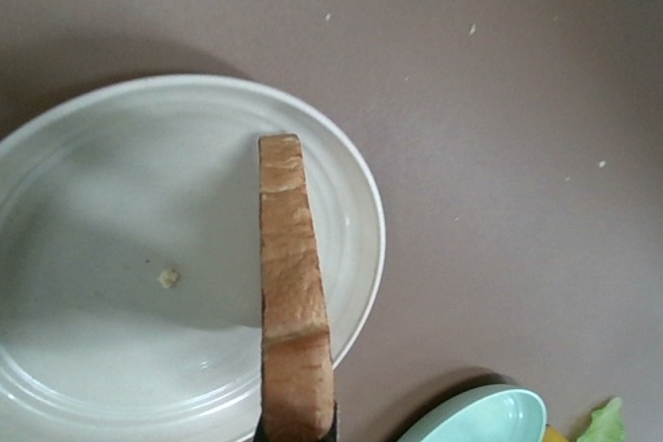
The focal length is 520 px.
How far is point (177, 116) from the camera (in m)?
0.20
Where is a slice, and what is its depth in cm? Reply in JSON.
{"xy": [293, 296], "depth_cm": 14.8}
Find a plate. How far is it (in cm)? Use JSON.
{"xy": [57, 307], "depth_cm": 21.9}
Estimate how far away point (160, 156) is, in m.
0.21
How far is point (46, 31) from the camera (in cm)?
18.2
